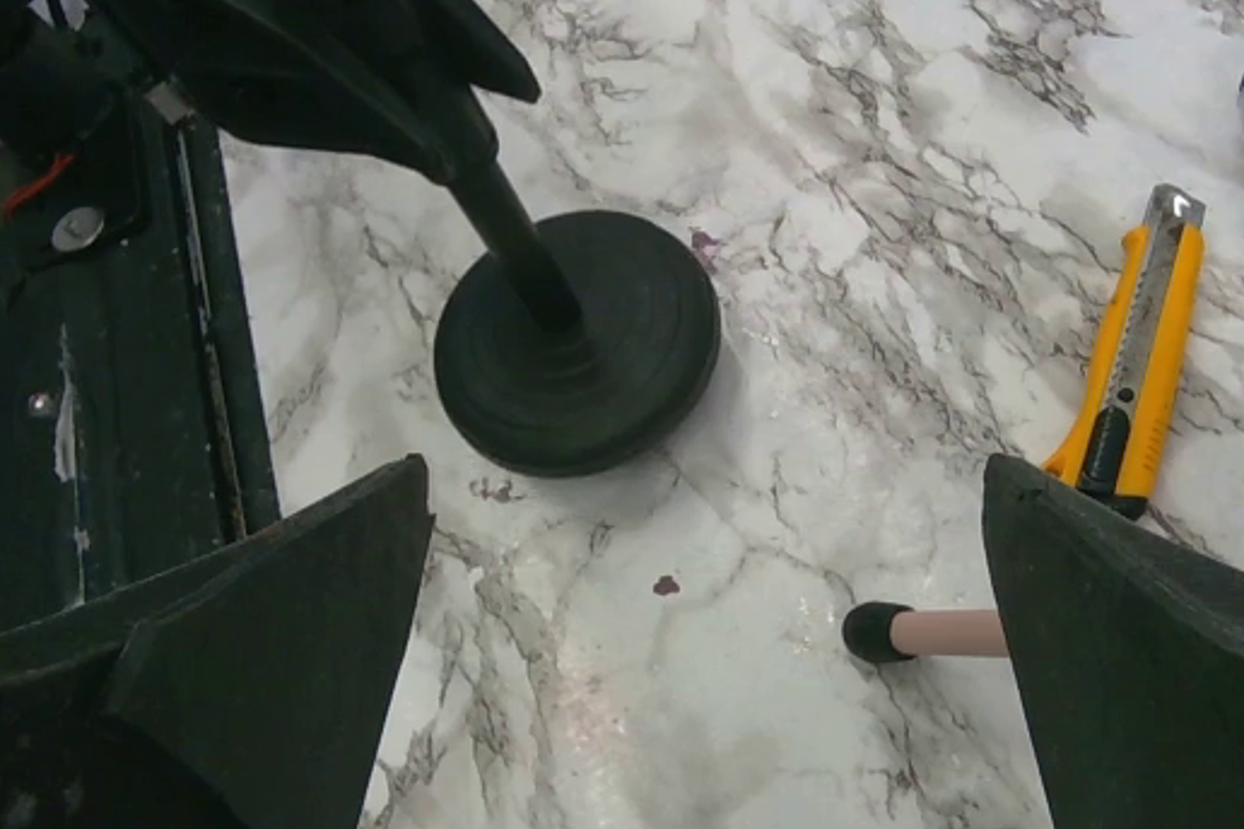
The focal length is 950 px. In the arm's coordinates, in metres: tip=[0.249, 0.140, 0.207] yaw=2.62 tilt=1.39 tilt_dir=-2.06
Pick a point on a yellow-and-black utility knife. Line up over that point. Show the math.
Yellow-and-black utility knife: at (1107, 459)
Going straight down, the gripper lands at: (824, 699)
Gap right in the image ~ 0.101 m
Gap up in the image ~ 0.069 m
Image right, in the arm's axes = (cos(yaw), sin(yaw)) = (cos(2.62), sin(2.62)) = (-0.867, 0.498)
Image up, in the arm's axes = (-sin(yaw), cos(yaw)) = (-0.498, -0.867)
Move = gap right * image right + gap up * image up = 0.101 * (-0.867, 0.498) + 0.069 * (-0.498, -0.867) = (-0.122, -0.010) m
Target = tip + move = (0.249, 0.140) + (-0.122, -0.010) = (0.127, 0.130) m
Distance to move = sqrt((-0.122)**2 + (-0.010)**2) = 0.122 m
Lined up before moving (within 0.02 m)? 0.122 >= 0.02, so no
